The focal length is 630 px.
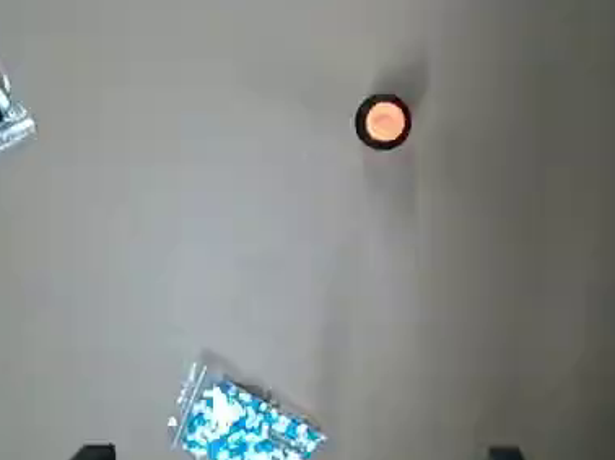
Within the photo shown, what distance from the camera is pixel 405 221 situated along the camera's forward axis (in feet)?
1.919

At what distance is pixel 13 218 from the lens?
611 millimetres

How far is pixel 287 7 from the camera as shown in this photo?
56.3 cm

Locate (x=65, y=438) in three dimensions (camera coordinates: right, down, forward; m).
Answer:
(-0.245, 0.212, 0.645)

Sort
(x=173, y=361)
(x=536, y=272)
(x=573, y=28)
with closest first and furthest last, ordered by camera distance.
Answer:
(x=573, y=28), (x=536, y=272), (x=173, y=361)

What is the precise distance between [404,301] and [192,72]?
0.287 m

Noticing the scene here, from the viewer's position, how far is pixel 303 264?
598 mm

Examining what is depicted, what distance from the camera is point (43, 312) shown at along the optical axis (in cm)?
62.4

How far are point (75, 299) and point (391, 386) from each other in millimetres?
318

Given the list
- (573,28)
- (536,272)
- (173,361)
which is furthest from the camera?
(173,361)

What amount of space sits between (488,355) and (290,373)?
19.4 cm

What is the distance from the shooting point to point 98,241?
60.9 cm

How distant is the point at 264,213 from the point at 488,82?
236 millimetres

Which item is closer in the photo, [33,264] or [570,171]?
[570,171]

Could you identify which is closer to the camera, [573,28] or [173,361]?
[573,28]

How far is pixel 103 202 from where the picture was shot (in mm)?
603

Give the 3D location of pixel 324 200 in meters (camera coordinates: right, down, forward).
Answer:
(0.016, -0.027, 0.587)

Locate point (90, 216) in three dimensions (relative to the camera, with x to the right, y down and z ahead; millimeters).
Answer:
(-204, -12, 606)

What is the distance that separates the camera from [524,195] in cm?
57.3

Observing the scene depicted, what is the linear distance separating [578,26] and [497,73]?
0.081 meters

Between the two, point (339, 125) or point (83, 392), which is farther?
point (83, 392)

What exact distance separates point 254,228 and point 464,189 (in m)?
0.198

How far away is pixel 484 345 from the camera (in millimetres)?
599
